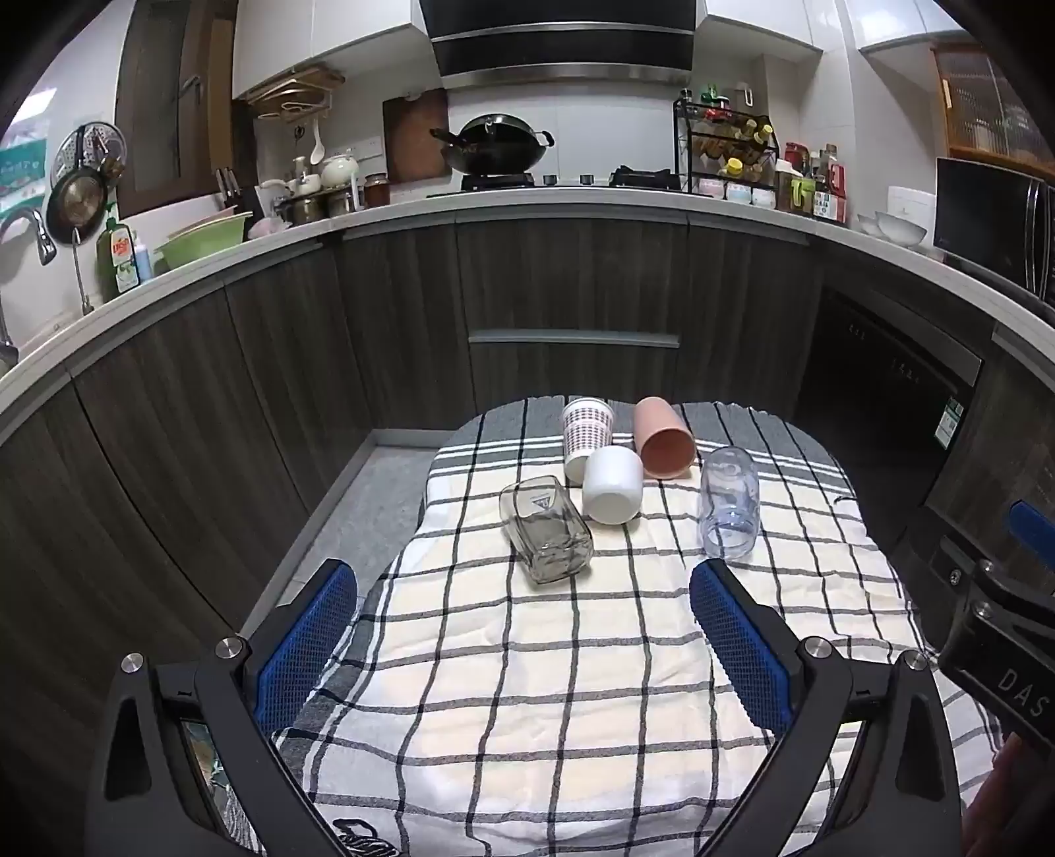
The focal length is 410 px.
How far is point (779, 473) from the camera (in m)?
0.47
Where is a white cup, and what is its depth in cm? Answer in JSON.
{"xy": [614, 485], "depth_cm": 39.9}
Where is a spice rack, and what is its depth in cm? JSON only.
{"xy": [726, 152], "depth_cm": 99.5}
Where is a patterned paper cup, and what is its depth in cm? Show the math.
Location: (585, 429)
Edges: (564, 441), (612, 441)
Span in pixels = 612 - 564 = 48 px
True span ≈ 5.8 cm
Distance from the camera = focal length × true span / span in pixels = 410 × 5.8 / 48 = 49.5 cm
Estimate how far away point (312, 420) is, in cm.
101.1
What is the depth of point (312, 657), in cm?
7.6
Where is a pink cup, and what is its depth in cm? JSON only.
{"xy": [663, 436], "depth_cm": 48.2}
